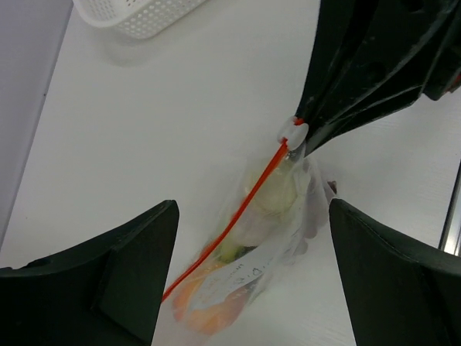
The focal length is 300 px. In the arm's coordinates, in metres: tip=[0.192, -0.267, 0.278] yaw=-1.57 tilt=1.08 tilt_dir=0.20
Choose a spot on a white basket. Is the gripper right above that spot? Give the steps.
White basket: pixel (139, 9)
Spot straight below the gripper: (324, 216)
Gap right in the image ≈ -0.228 m
Gap up in the image ≈ 0.286 m
Image right, in the arm's axes = (cos(yaw), sin(yaw)) = (cos(-1.57), sin(-1.57)) = (0.001, -1.000)
Image up, in the arm's axes = (-sin(yaw), cos(yaw)) = (1.000, 0.001)
Move = gap right × image right + gap up × image up = -0.228 × (0.001, -1.000) + 0.286 × (1.000, 0.001) = (0.286, 0.228) m
Target = tip + move = (0.192, -0.267) + (0.286, 0.228) = (0.478, -0.039) m
Length of the move = √(0.286² + 0.228²) = 0.366 m
Lined up (within 0.02 m)? 0.366 ≥ 0.02, so no
